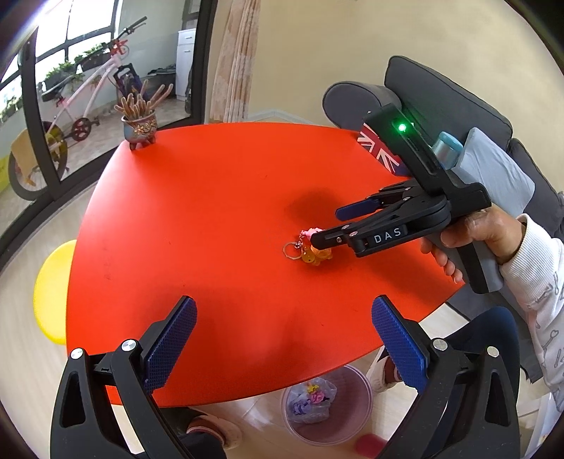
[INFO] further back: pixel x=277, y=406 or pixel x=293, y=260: pixel x=277, y=406
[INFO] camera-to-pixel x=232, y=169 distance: 34.3 cm
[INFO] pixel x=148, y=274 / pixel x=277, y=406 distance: 54.8 cm
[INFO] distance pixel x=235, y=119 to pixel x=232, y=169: 116.8 cm
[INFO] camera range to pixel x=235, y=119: 125.9 cm
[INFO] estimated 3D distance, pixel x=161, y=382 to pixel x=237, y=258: 17.8 cm
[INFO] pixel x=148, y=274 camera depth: 20.2 cm
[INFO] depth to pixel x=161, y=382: 6.5 cm
